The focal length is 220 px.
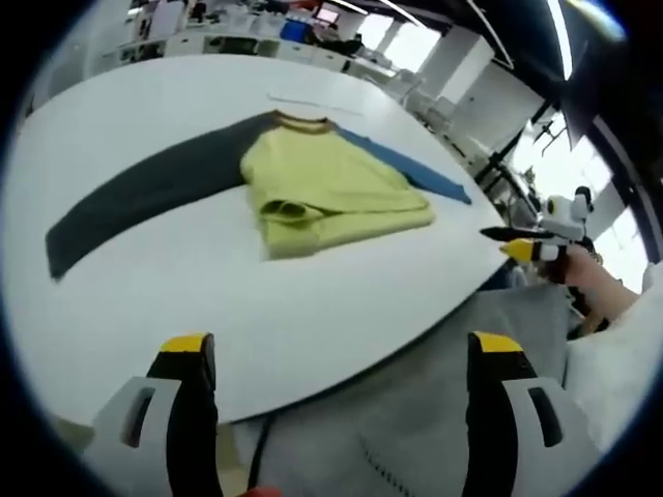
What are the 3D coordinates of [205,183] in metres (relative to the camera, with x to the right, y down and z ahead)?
(-0.166, -0.074, 0.227)

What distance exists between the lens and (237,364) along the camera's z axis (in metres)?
0.15

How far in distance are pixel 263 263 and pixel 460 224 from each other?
16.87 inches

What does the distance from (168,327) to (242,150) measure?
0.847 feet

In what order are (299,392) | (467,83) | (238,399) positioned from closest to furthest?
(238,399), (299,392), (467,83)

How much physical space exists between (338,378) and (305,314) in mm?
70

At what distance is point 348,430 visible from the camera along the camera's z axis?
151 millimetres

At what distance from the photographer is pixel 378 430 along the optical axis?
158 mm

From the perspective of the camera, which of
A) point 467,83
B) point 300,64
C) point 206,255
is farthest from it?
point 467,83

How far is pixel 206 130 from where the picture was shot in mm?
283

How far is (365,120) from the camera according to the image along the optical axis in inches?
22.33

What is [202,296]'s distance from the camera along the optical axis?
165 millimetres

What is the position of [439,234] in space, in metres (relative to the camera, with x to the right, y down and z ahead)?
(0.184, -0.017, 0.380)

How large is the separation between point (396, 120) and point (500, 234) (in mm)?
609

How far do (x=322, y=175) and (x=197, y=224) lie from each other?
0.20 metres

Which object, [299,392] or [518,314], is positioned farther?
[518,314]

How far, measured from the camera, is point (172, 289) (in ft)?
0.51

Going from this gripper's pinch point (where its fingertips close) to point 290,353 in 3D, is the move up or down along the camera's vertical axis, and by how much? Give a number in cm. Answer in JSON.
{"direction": "down", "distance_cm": 4.6}

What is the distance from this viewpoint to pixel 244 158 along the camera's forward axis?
0.27 meters

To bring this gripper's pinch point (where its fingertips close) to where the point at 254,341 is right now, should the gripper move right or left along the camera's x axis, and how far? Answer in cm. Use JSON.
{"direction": "left", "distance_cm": 7.2}

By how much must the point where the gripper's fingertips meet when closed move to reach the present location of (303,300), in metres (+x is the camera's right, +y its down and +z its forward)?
(-0.034, 0.005, 0.084)

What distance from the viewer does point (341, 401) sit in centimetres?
17.0

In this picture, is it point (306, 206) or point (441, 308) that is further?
point (441, 308)

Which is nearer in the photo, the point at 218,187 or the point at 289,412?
the point at 289,412

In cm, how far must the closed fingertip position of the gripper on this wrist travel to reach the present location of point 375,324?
11.4

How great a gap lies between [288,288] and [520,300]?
36.1 cm

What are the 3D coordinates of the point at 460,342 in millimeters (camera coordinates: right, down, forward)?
(175, 144, 263)
